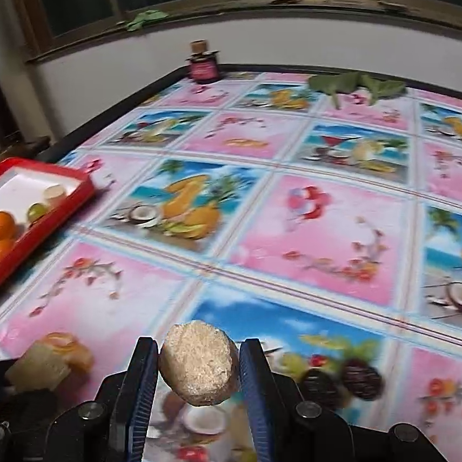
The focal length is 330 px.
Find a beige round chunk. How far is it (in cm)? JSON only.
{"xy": [198, 364], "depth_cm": 12.0}
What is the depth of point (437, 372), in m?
0.155
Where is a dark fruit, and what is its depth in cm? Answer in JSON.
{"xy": [360, 376], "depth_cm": 15.6}
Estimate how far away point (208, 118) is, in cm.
46.4
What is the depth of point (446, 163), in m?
0.291
